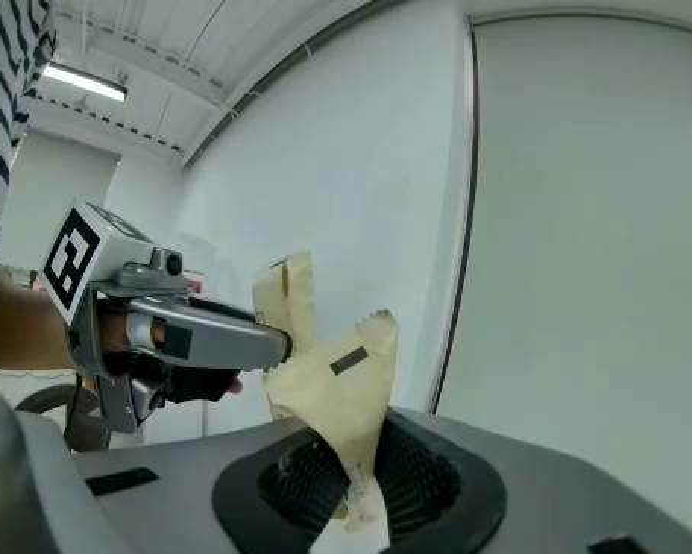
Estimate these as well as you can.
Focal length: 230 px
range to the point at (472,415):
17.7 inches
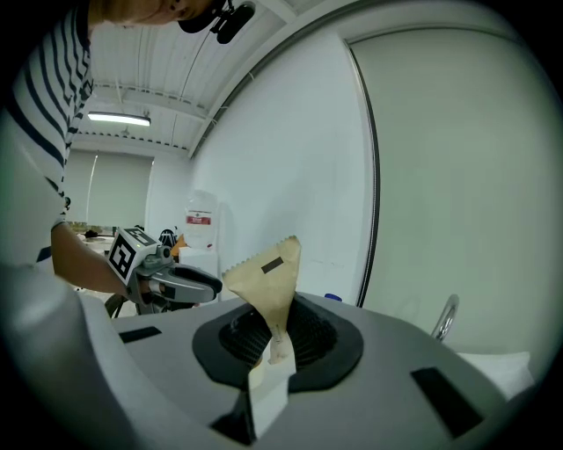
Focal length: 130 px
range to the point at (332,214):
16.5 inches
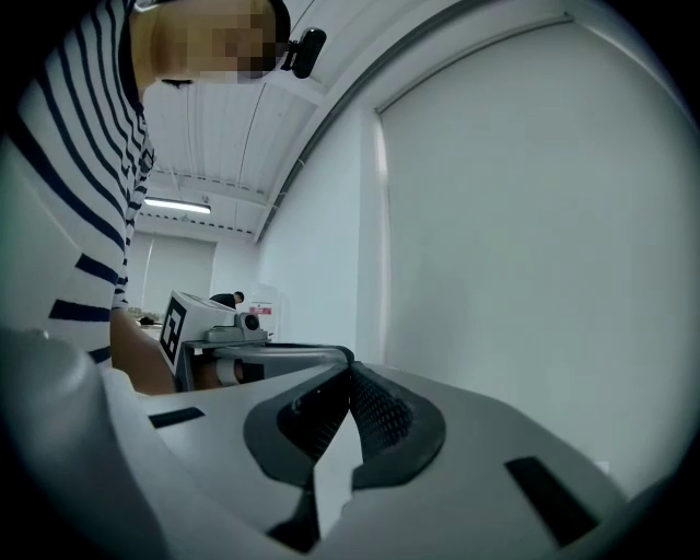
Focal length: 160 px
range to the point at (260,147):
58.9 inches
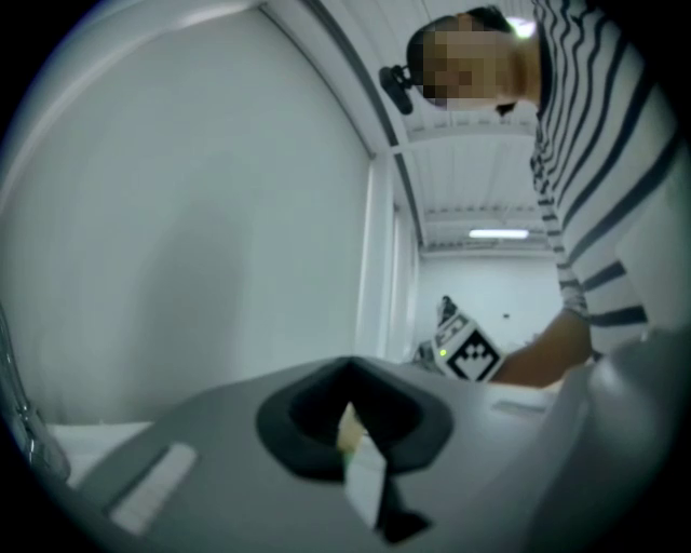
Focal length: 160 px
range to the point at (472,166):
61.9 inches
